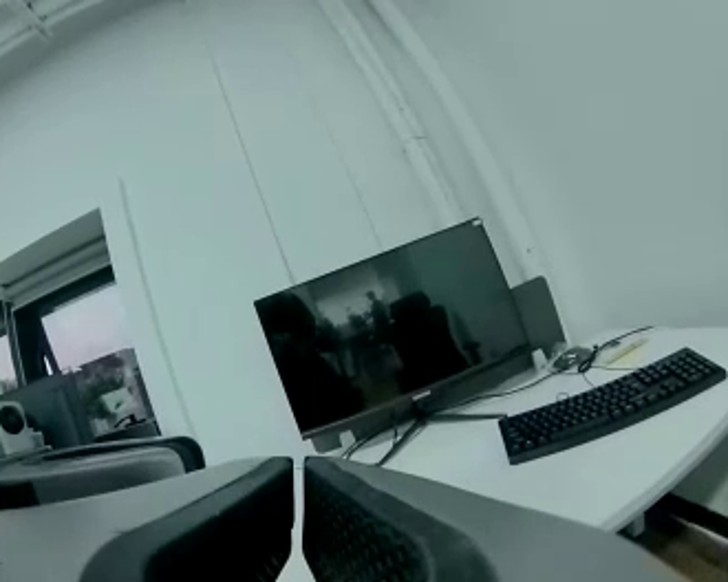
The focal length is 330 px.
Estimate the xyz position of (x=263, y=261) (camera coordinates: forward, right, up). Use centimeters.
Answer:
(104.3, -32.1, 9.8)

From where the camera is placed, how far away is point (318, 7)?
1.219 metres

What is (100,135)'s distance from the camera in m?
1.004

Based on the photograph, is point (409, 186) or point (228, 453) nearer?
point (228, 453)

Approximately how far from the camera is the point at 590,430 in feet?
1.783

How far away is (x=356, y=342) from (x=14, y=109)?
6.311 feet

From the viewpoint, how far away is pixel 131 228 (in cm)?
97.8

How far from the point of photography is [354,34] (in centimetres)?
114.1

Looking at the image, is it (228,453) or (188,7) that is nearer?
(228,453)

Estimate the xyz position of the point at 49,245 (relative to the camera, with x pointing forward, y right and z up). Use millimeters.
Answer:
(966, -1236, 196)

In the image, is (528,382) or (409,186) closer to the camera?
(528,382)

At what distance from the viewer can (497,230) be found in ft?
3.703

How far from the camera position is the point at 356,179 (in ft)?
3.683

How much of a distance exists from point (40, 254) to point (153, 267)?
60.3 cm

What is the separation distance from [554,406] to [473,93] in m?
1.159

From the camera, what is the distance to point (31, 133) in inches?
37.50

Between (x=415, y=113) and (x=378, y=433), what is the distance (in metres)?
1.094

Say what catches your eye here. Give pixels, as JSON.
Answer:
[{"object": "keyboard", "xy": [614, 402]}]
